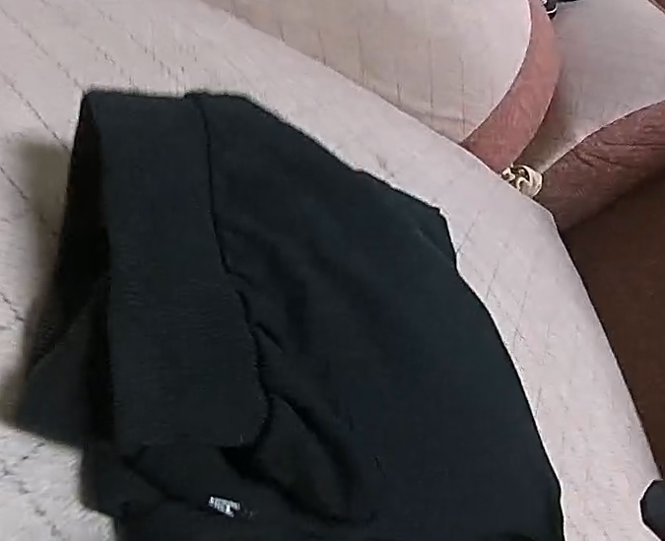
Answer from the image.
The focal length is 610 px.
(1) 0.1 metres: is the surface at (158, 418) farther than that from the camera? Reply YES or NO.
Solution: YES
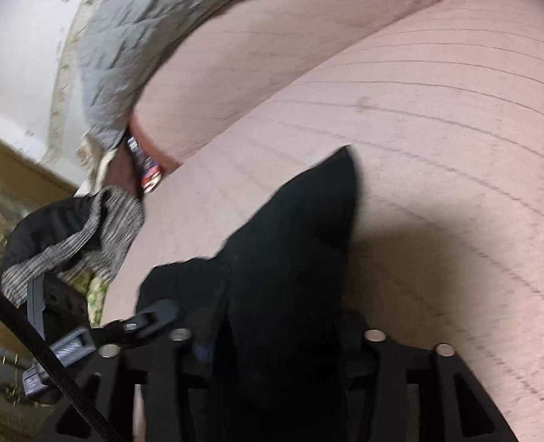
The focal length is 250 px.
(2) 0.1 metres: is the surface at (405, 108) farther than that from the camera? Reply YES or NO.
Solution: YES
